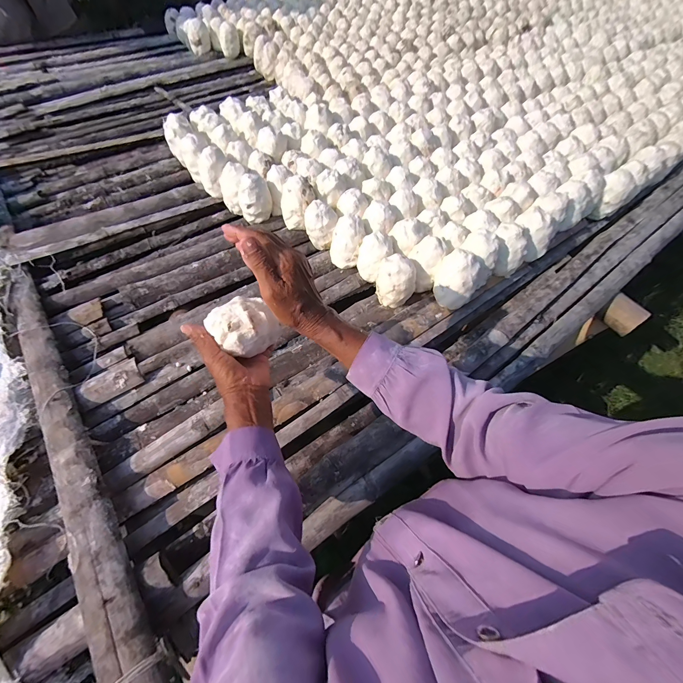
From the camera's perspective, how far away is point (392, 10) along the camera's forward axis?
4.159ft

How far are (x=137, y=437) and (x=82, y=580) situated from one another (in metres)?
0.194

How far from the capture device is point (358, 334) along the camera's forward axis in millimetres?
380

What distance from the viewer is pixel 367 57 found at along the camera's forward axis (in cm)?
108.0

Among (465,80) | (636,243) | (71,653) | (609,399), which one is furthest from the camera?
(609,399)

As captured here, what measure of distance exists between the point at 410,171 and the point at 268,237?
0.614m

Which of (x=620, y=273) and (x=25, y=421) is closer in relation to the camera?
(x=25, y=421)

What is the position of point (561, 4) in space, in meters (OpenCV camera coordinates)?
(0.911, -1.394, 1.327)

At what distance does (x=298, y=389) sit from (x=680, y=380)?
1530mm

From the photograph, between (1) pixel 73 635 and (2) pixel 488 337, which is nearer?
(1) pixel 73 635

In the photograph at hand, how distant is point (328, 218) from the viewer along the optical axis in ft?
2.381

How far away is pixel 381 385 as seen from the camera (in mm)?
376

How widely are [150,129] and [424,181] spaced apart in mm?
860

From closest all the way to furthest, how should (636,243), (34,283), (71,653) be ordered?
(71,653), (34,283), (636,243)

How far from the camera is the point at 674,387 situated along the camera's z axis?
1.231 meters

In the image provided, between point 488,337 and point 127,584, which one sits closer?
point 127,584

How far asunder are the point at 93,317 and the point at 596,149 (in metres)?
1.255

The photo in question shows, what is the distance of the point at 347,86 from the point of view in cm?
99.7

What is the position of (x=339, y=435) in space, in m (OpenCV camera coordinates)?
(-0.004, 0.162, 0.555)

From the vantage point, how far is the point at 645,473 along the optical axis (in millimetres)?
176

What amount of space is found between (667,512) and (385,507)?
2.937 ft

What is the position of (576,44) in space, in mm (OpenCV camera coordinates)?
(836, -1058, 1141)

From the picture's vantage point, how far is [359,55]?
1.088 metres
